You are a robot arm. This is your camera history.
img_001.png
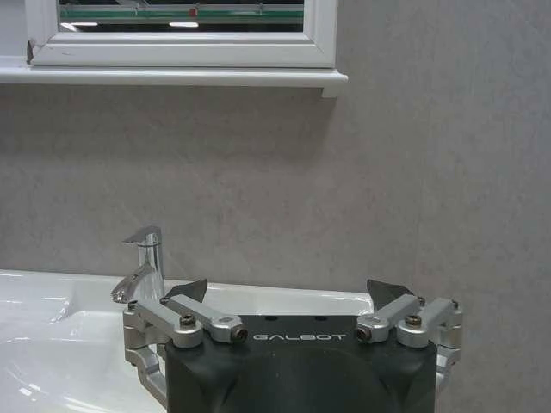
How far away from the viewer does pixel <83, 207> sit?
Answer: 67.8 cm.
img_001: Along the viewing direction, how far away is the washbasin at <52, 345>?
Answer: 58.4 cm.
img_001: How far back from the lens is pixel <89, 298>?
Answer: 67.1 cm.
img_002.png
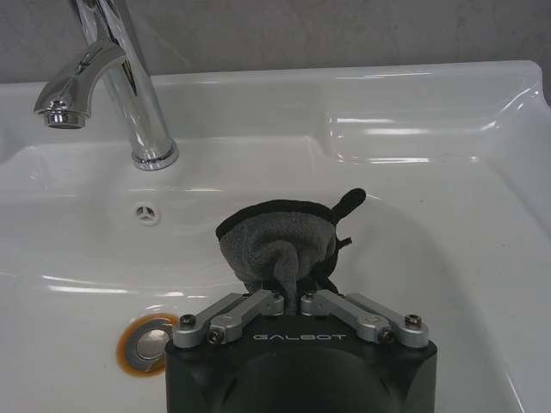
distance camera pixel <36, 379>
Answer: 32.6 cm.
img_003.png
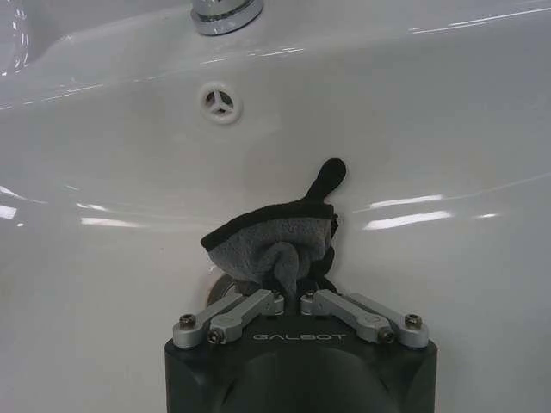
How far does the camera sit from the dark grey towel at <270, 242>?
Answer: 18.4 cm.
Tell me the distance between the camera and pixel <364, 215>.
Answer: 23.9 cm.
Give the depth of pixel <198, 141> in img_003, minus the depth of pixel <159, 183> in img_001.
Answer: -42.4 cm.
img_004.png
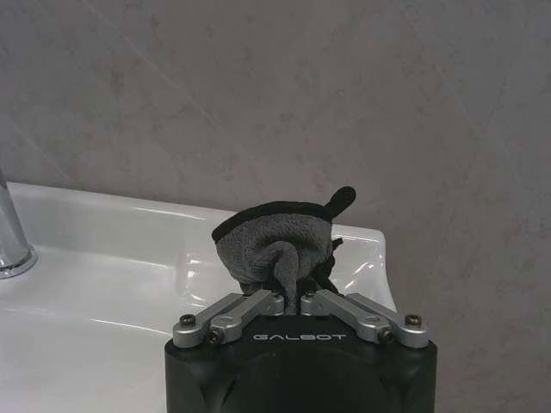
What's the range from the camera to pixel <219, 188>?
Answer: 38.1 cm.
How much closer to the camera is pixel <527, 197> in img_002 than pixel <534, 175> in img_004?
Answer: 6.9 cm.
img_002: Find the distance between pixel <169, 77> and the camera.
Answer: 36.9 cm.
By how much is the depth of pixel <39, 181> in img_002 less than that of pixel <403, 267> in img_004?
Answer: 5.5 cm.
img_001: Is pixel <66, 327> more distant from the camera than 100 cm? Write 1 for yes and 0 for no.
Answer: 0
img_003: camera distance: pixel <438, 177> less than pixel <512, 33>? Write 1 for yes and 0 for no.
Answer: 0
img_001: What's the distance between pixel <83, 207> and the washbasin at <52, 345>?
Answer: 26.1 cm.
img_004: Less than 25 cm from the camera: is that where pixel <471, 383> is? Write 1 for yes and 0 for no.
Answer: 0
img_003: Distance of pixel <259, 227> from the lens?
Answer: 18.3 cm.
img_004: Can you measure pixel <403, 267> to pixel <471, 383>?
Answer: 24.4 cm.
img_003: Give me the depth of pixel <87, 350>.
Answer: 24.6 cm.
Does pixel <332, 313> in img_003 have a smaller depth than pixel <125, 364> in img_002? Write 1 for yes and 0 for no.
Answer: 1
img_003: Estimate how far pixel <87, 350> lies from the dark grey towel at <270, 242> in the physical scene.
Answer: 17.3 cm.
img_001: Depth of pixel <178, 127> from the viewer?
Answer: 63.6 cm.
